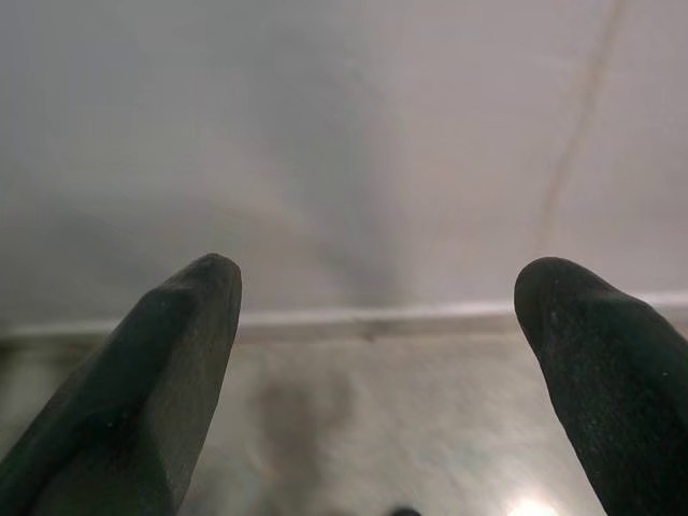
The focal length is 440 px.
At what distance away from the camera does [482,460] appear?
620mm

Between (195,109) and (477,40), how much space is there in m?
0.190

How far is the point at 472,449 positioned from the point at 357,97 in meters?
0.545

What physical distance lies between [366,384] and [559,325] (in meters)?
0.649

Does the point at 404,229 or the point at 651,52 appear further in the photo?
the point at 404,229

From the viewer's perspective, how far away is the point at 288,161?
349mm

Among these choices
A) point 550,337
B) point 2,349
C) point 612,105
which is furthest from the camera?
point 2,349

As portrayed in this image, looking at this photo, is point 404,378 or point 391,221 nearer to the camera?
point 391,221

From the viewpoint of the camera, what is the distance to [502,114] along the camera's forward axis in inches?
11.92

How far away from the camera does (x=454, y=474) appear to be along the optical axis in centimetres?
61.8

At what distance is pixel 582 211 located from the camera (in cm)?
40.4

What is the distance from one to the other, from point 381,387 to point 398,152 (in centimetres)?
46.0

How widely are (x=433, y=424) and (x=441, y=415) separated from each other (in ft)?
0.056

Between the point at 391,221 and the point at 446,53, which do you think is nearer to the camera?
the point at 446,53

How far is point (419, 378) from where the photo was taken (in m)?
0.686

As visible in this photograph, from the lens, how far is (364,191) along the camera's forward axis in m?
0.385

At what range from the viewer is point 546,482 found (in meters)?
0.596

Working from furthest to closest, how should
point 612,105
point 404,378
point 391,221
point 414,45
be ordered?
point 404,378 > point 391,221 > point 612,105 > point 414,45

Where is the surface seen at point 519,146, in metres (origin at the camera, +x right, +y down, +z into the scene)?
(0.134, -0.083, 0.330)

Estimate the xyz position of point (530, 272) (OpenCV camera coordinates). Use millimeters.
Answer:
(41, 4, 96)

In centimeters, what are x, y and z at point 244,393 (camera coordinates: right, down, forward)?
(-17.0, 23.6, 74.0)

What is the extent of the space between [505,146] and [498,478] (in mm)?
493

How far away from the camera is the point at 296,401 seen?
71.7 cm
